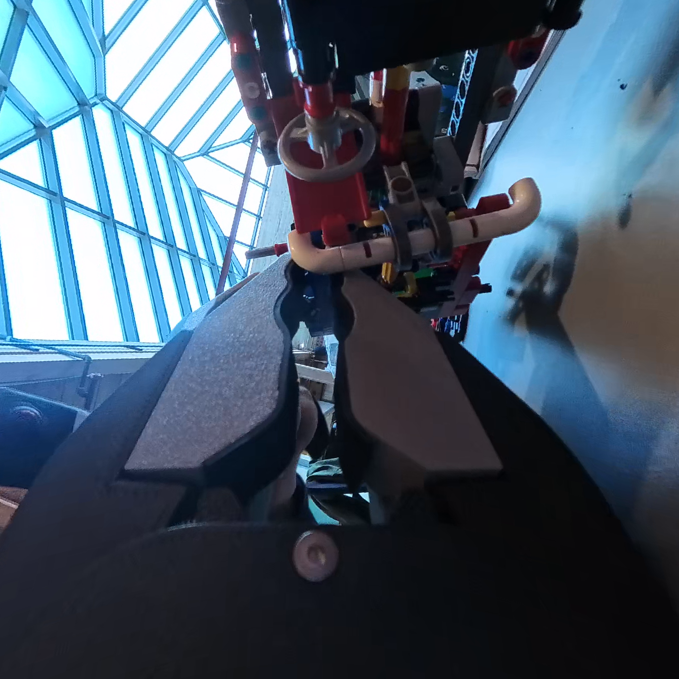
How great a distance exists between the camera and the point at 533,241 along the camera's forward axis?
0.136 metres

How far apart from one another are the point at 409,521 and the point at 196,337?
0.201 ft

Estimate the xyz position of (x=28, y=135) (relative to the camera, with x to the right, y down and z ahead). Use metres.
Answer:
(-3.680, -2.435, 3.977)

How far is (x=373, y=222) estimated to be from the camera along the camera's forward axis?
11.3cm

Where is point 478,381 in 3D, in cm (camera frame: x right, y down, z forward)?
(2.9, 0.8, 8.5)

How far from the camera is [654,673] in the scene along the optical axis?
0.051 m

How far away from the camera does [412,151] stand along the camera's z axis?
11.1cm

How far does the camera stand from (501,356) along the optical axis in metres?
0.155

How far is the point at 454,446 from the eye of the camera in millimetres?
72

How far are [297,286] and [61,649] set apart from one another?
92 mm

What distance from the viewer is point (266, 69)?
90 mm

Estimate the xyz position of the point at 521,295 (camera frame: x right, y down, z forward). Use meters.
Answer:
(0.066, -0.018, 0.142)

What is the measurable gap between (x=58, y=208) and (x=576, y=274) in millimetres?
5540

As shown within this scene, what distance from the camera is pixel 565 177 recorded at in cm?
11.4

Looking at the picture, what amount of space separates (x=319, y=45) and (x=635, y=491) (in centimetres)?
9.5

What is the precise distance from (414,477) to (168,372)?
54mm

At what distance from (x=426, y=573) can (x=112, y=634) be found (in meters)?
0.038

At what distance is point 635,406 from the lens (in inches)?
2.65
